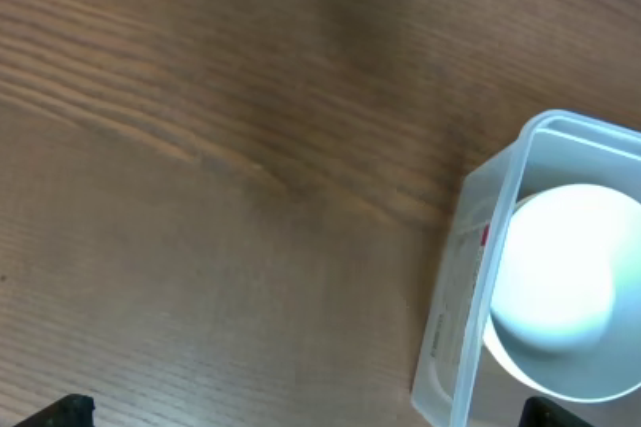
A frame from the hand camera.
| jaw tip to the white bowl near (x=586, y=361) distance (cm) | 28 |
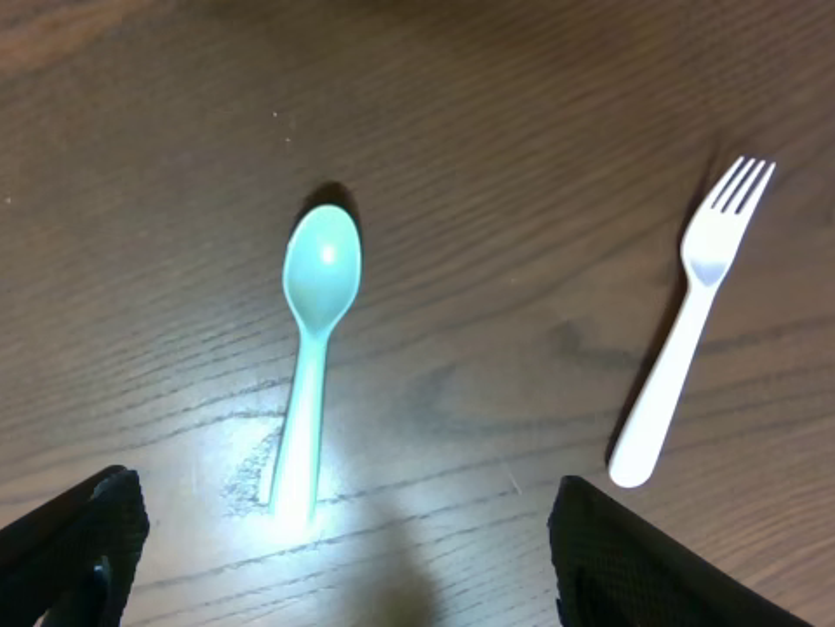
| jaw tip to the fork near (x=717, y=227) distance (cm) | 23 |
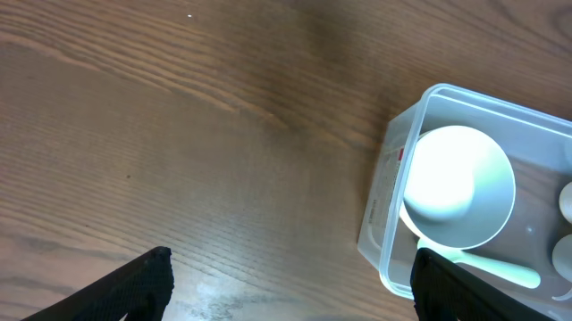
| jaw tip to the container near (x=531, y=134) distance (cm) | 31 |
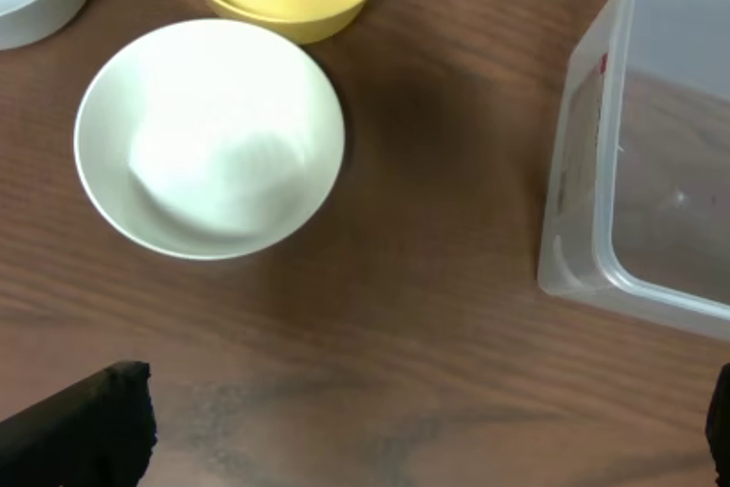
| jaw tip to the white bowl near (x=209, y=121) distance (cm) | 26 |
